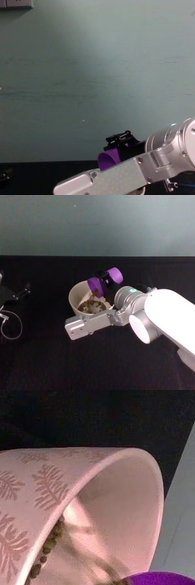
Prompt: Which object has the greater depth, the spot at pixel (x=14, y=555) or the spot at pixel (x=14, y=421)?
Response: The spot at pixel (x=14, y=421)

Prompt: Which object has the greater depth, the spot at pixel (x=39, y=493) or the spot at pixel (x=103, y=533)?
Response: The spot at pixel (x=103, y=533)

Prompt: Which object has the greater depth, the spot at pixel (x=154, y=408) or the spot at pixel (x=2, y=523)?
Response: The spot at pixel (x=154, y=408)

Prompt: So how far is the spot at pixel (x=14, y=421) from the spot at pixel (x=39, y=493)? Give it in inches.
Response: Around 3.1 in

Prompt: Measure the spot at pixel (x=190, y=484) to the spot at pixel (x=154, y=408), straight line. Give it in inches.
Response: Around 16.8 in

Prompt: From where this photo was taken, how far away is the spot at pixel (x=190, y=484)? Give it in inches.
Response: Around 28.5 in

